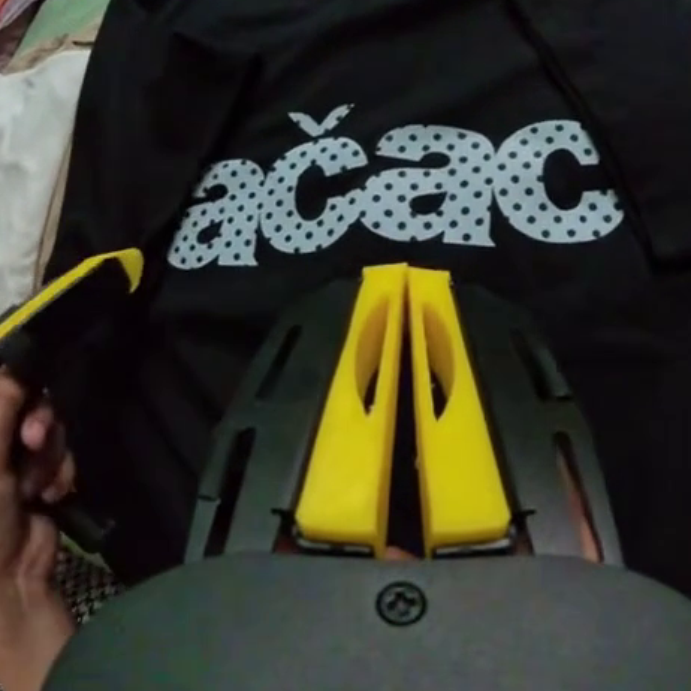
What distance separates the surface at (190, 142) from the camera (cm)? 26.7
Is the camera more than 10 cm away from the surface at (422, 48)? Yes
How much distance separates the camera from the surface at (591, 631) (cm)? 4.2
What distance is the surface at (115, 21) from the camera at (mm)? 289
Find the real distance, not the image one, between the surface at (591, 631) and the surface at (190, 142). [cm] 32.1
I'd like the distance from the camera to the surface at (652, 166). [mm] 168
